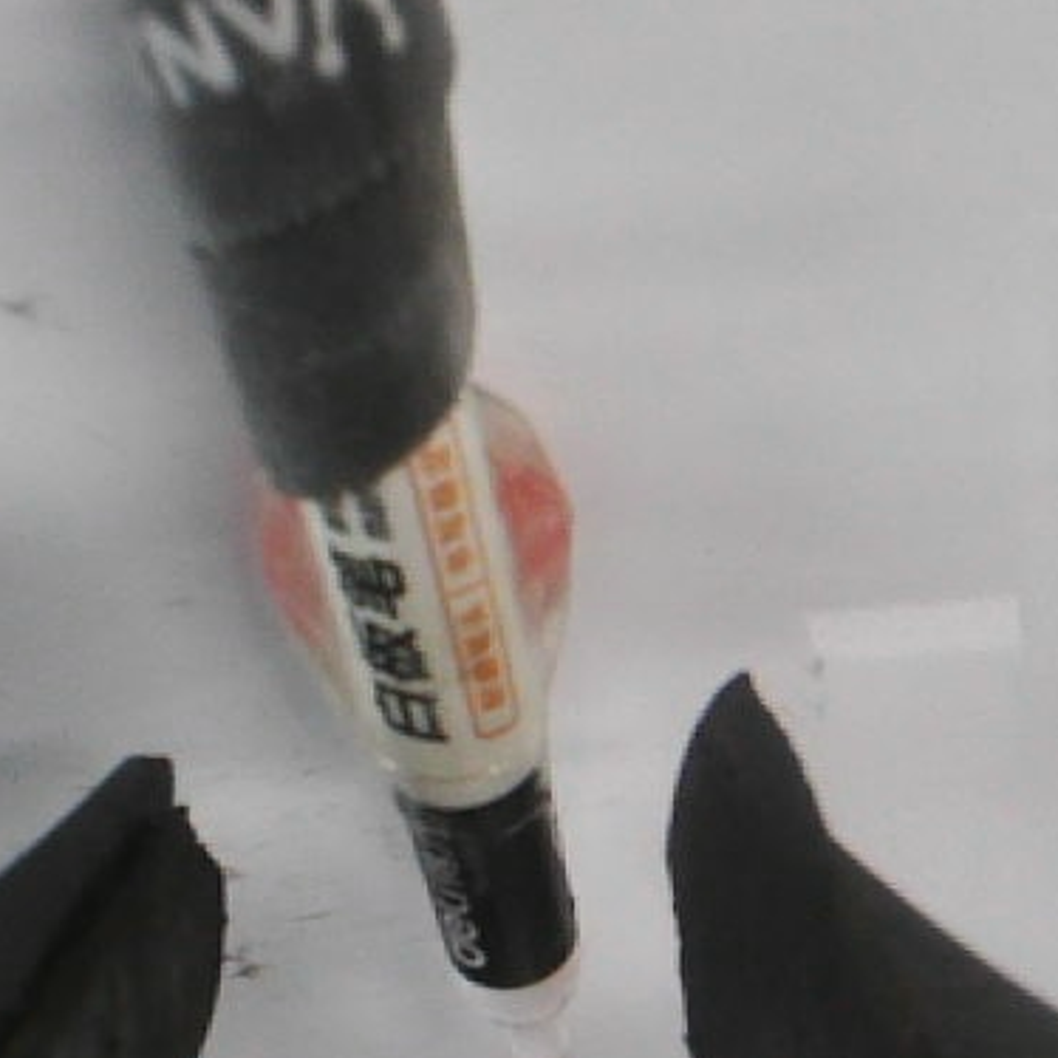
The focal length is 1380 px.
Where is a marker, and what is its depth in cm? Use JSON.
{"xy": [289, 43], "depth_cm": 8.0}
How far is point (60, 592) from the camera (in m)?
0.140
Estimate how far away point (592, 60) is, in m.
0.110
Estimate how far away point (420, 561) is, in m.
0.108
